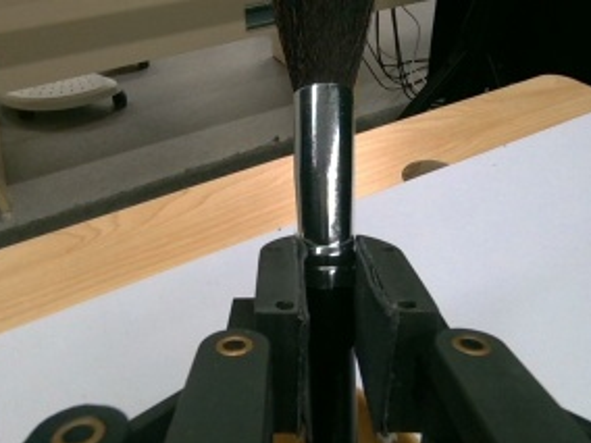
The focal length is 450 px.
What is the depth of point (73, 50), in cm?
111.4
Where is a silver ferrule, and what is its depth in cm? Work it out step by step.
Pixel: (321, 98)
Edges: (323, 84), (323, 288)
Size in the image = 288 - 84 = 204 px
Actual size ~ 3.9 cm
Distance from the camera = focal length * actual size / size in the image = 450 * 3.9 / 204 = 8.6 cm
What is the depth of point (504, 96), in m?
0.450
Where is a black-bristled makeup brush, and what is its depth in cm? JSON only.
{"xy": [321, 25], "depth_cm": 8.6}
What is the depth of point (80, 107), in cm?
169.3
